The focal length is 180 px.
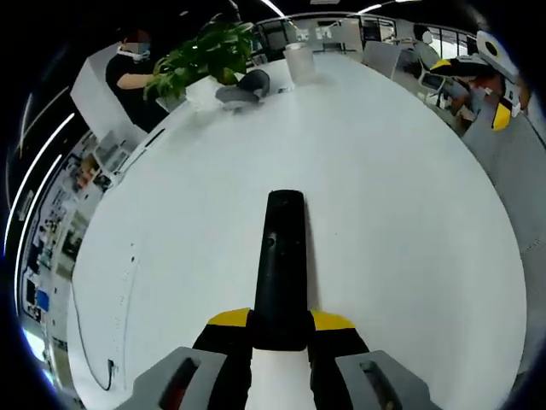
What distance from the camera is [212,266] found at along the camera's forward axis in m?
0.18

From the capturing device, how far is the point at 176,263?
19.6 cm

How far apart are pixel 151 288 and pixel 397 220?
0.31 m

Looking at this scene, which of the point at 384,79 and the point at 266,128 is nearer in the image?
the point at 266,128

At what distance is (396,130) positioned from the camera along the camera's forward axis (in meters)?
0.23

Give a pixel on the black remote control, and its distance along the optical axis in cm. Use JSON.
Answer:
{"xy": [281, 264], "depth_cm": 12.8}

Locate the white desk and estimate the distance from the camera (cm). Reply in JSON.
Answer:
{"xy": [392, 196], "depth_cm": 17.2}

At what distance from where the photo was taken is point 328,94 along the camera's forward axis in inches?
13.90

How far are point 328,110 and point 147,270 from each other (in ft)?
1.39

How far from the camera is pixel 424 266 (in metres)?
0.13

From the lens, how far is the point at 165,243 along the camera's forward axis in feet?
0.72

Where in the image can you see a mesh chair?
[522,171]

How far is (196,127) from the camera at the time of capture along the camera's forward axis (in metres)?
0.43

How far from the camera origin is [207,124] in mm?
420

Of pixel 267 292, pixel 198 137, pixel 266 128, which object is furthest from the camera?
pixel 198 137

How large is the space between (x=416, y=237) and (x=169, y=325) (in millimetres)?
285

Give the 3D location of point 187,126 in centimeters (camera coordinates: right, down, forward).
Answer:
(-31.0, -30.3, 47.4)

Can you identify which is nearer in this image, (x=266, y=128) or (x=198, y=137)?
(x=266, y=128)

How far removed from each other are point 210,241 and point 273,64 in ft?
3.90

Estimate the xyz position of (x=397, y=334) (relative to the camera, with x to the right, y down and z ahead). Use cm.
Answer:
(9.6, 9.5, 10.4)
